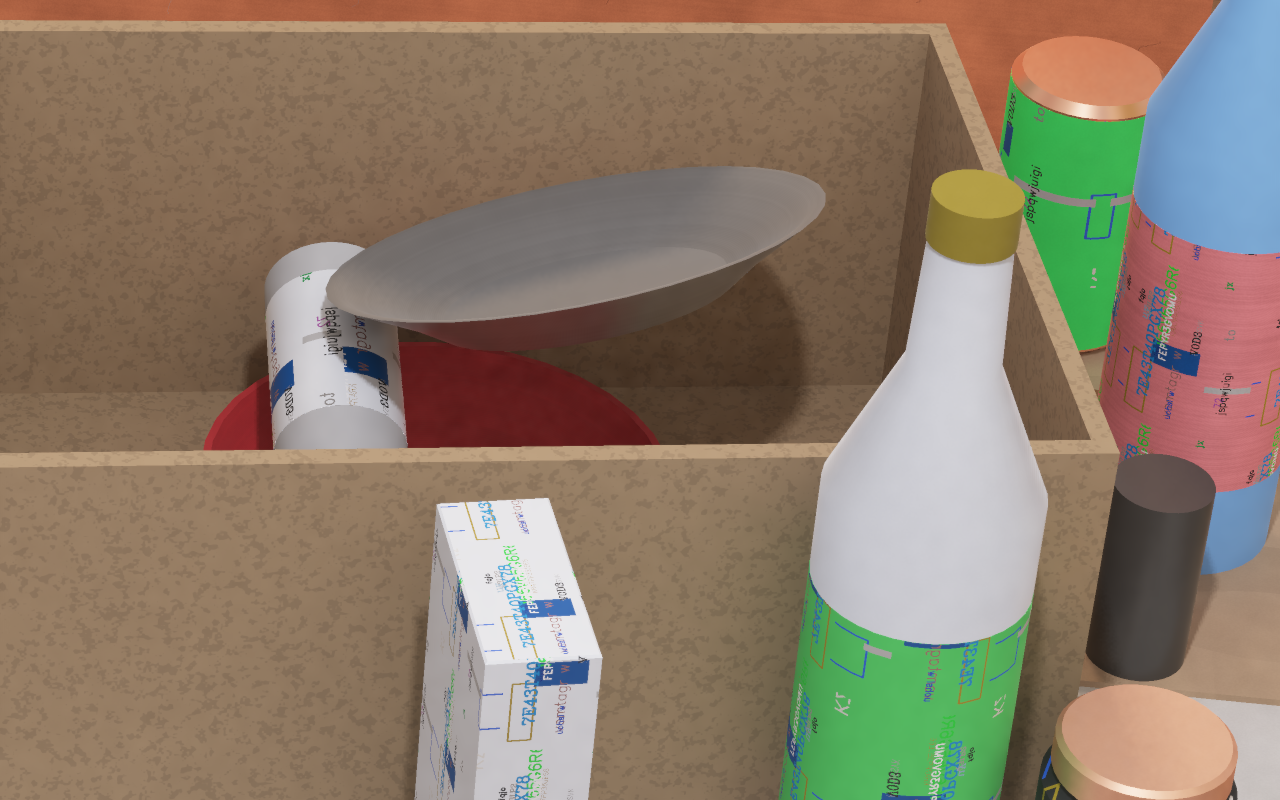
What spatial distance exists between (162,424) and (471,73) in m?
0.191

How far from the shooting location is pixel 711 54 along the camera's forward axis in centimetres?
180.5

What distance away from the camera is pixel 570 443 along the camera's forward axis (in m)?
1.816

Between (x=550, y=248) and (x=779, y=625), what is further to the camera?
(x=550, y=248)

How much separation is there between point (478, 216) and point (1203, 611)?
1.060 feet

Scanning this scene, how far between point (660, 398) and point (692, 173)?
13.1 centimetres

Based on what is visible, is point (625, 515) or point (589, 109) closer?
point (625, 515)

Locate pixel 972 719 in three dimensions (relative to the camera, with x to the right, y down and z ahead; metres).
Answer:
(0.111, 0.107, 1.539)

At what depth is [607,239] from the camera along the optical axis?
1776 millimetres

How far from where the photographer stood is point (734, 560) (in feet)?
5.181

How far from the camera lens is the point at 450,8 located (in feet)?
7.605

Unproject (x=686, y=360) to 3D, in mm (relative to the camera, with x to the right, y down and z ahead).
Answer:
(19, -16, 1885)

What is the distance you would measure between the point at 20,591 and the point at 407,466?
13.7 cm

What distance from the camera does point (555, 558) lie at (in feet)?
4.857

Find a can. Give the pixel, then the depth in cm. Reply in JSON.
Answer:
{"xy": [1078, 165], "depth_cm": 188.7}

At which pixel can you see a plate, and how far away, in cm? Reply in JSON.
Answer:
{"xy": [578, 257], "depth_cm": 177.0}

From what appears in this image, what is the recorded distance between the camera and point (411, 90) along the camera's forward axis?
179.4cm

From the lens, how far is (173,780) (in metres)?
1.597

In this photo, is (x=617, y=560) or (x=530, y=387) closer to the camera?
(x=617, y=560)
